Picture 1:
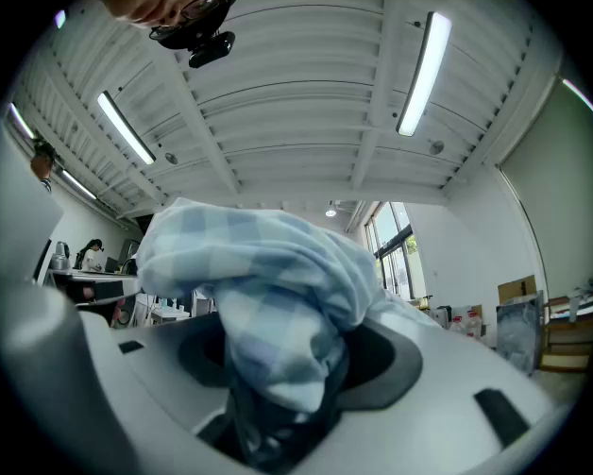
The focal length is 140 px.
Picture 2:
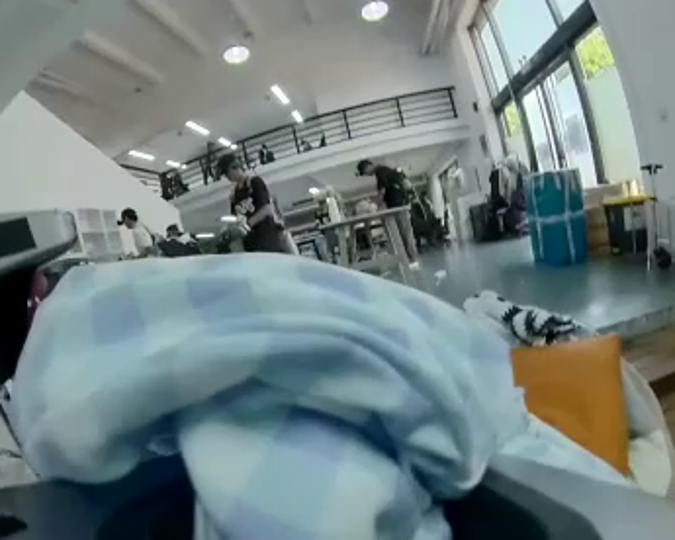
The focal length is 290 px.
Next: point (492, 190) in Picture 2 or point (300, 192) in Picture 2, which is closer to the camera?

point (492, 190) in Picture 2

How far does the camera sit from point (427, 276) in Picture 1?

2.59 m

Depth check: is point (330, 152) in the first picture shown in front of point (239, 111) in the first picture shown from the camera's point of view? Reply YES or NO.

NO

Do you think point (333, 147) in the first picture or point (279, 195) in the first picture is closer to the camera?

point (333, 147) in the first picture

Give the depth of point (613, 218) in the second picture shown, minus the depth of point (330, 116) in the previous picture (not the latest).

0.98 m

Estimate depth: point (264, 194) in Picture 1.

2.23 m

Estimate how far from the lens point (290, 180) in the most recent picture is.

6.95 m

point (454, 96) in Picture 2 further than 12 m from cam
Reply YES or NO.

NO

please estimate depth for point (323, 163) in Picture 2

6.71 m

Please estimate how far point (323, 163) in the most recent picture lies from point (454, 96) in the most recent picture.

3.34 m

